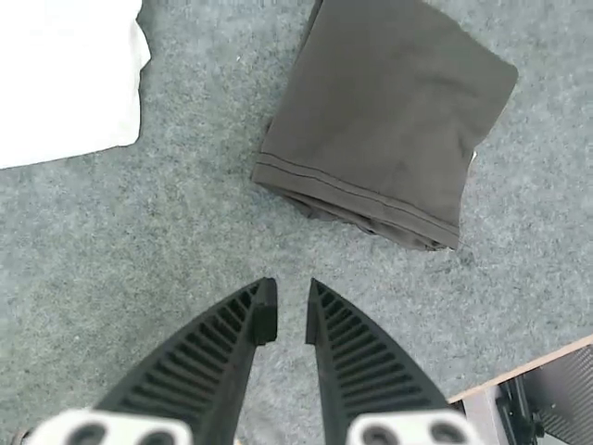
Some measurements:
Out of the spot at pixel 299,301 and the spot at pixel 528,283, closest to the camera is the spot at pixel 299,301.
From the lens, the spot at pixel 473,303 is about 32 cm away.
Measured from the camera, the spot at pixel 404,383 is 9 cm away.
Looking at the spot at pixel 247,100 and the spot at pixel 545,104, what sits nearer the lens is the spot at pixel 247,100.
